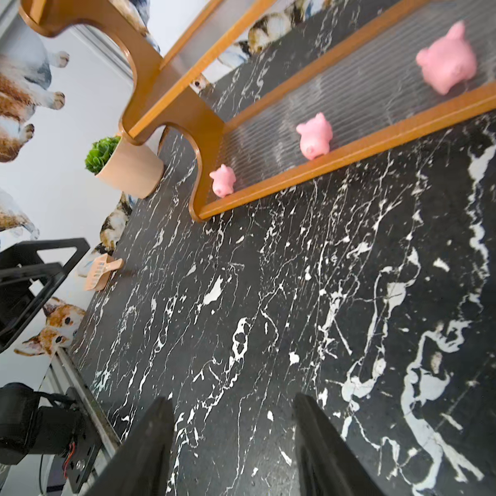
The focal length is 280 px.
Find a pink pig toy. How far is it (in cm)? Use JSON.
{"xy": [447, 60], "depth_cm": 21.1}
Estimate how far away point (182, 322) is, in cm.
39.7
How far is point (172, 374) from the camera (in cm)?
36.5
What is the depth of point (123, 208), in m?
0.806
